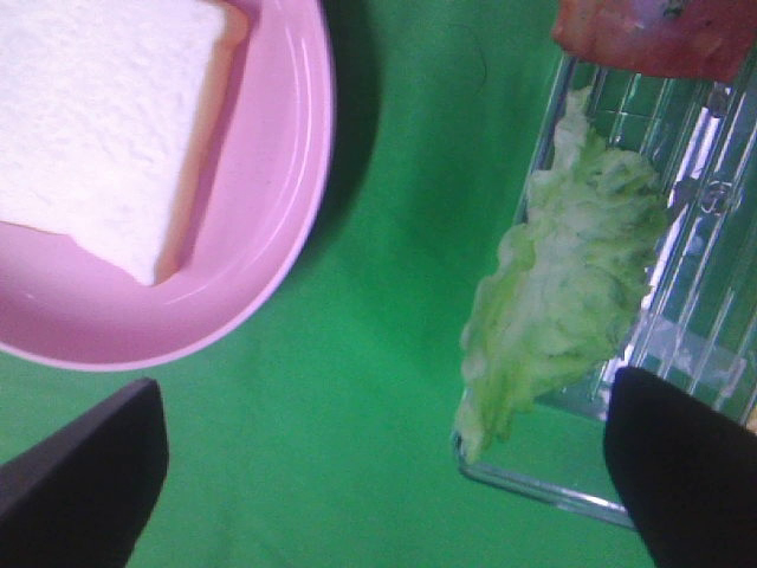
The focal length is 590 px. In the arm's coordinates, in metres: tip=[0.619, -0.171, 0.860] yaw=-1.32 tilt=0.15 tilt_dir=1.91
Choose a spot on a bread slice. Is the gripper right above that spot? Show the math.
Bread slice: at (114, 83)
Where the gripper would land: (418, 234)
Error right in the picture ≈ -0.107 m
Error up in the picture ≈ 0.053 m
Picture right, in the arm's axes = (cos(yaw), sin(yaw)) = (cos(-1.32), sin(-1.32)) = (0.248, -0.969)
Picture up, in the arm's axes = (-sin(yaw), cos(yaw)) = (0.969, 0.248)
Move = error right * picture right + error up * picture up = -0.107 * (0.248, -0.969) + 0.053 * (0.969, 0.248) = (0.025, 0.117) m
New position = tip + move = (0.619, -0.171) + (0.025, 0.117) = (0.644, -0.054) m
Distance to move = sqrt(0.025^2 + 0.117^2) = 0.120 m
Lined up (within 0.02 m)? 0.120 >= 0.02, so no
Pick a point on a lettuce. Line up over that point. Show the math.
Lettuce: at (556, 310)
Where the gripper would land: (418, 234)
Error right in the picture ≈ 0.054 m
Error up in the picture ≈ -0.024 m
Picture right, in the arm's axes = (cos(yaw), sin(yaw)) = (cos(-1.32), sin(-1.32)) = (0.248, -0.969)
Picture up, in the arm's axes = (-sin(yaw), cos(yaw)) = (0.969, 0.248)
Move = error right * picture right + error up * picture up = 0.054 * (0.248, -0.969) + (-0.024) * (0.969, 0.248) = (-0.010, -0.058) m
New position = tip + move = (0.619, -0.171) + (-0.010, -0.058) = (0.609, -0.229) m
Distance to move = sqrt((-0.010)^2 + (-0.058)^2) = 0.059 m
Lined up to begin with (within 0.02 m)? 0.059 >= 0.02, so no
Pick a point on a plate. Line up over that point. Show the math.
Plate: at (75, 312)
Where the gripper would land: (418, 234)
Error right in the picture ≈ -0.140 m
Error up in the picture ≈ -0.040 m
Picture right, in the arm's axes = (cos(yaw), sin(yaw)) = (cos(-1.32), sin(-1.32)) = (0.248, -0.969)
Picture up, in the arm's axes = (-sin(yaw), cos(yaw)) = (0.969, 0.248)
Move = error right * picture right + error up * picture up = -0.140 * (0.248, -0.969) + (-0.040) * (0.969, 0.248) = (-0.073, 0.126) m
New position = tip + move = (0.619, -0.171) + (-0.073, 0.126) = (0.546, -0.045) m
Distance to move = sqrt((-0.073)^2 + 0.126^2) = 0.146 m
Lined up to begin with (within 0.02 m)? 0.146 >= 0.02, so no
